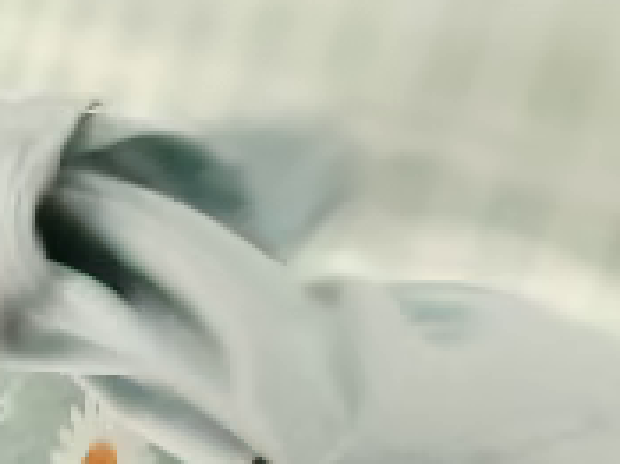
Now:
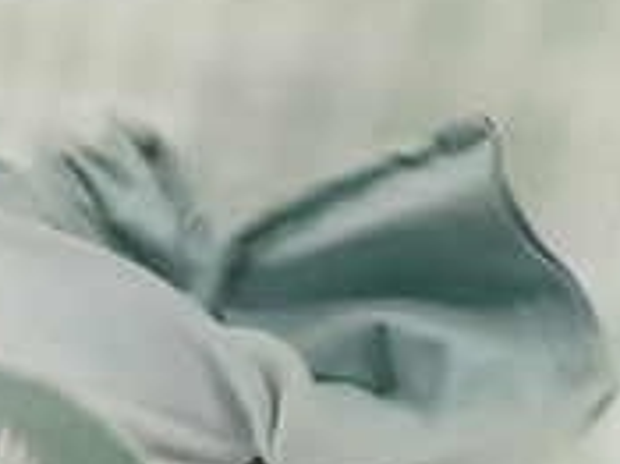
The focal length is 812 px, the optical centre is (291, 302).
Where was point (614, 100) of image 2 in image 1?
out of view
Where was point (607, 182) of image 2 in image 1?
out of view
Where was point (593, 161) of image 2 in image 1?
out of view
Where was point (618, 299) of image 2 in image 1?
out of view
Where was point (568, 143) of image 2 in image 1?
out of view
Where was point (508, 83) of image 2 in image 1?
out of view
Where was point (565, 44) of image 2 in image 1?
out of view
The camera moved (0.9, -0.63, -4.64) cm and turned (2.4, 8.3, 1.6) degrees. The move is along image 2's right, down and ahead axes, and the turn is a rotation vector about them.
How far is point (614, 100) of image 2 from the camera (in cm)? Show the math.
Same point in image 1: out of view, so can't triangulate
Depth by eye ≈ 49.1 cm
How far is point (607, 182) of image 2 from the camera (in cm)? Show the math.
Same point in image 1: out of view, so can't triangulate
Depth by eye ≈ 49.0 cm
